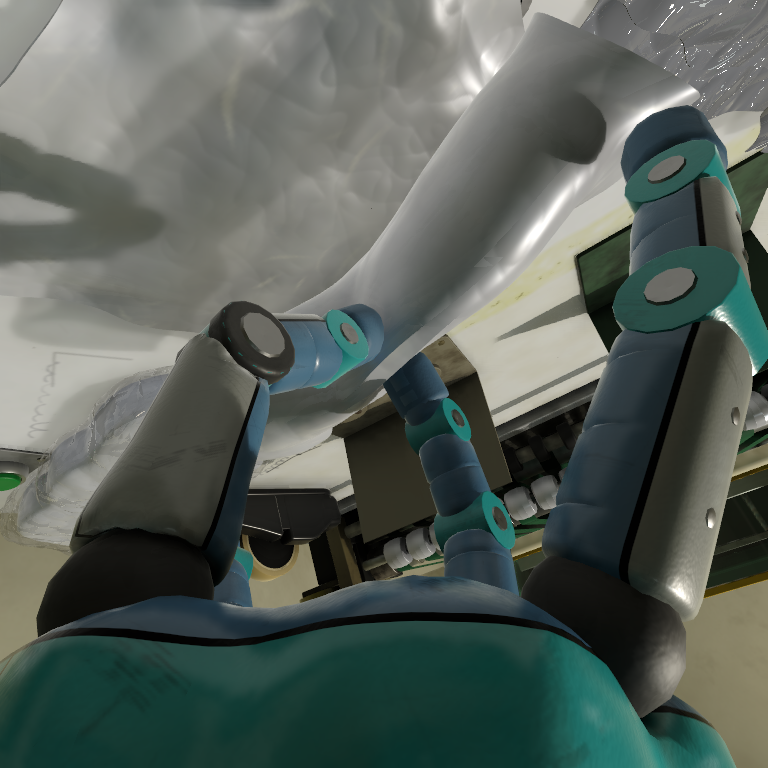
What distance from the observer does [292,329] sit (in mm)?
84

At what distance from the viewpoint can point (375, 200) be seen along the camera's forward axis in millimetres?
168

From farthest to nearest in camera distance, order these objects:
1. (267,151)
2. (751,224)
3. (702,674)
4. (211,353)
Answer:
(702,674) > (751,224) > (267,151) > (211,353)

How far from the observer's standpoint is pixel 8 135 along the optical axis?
4.53 inches

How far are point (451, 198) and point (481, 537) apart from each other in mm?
79

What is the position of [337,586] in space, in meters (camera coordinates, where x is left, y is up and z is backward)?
(0.064, -0.280, -0.615)

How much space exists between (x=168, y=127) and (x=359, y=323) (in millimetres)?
80

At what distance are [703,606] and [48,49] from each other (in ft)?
9.896

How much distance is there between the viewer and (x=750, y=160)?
0.767 ft

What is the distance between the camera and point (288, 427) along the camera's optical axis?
5.75 inches

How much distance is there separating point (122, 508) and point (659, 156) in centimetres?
9.6

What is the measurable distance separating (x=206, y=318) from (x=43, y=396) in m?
0.103

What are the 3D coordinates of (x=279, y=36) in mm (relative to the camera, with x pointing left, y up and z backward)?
(27, 89, -114)

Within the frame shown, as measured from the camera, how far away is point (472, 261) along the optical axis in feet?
0.336

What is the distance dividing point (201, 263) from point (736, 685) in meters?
3.039

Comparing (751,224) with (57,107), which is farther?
(751,224)

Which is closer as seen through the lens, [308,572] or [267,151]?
[267,151]

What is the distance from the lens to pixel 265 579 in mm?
444

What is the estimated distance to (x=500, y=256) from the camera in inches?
3.99

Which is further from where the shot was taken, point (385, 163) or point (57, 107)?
point (385, 163)

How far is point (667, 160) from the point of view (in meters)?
0.074

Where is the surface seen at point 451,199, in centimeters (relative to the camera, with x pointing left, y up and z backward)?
(-1.6, 4.3, -10.3)

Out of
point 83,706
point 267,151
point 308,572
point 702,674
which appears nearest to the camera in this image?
point 83,706
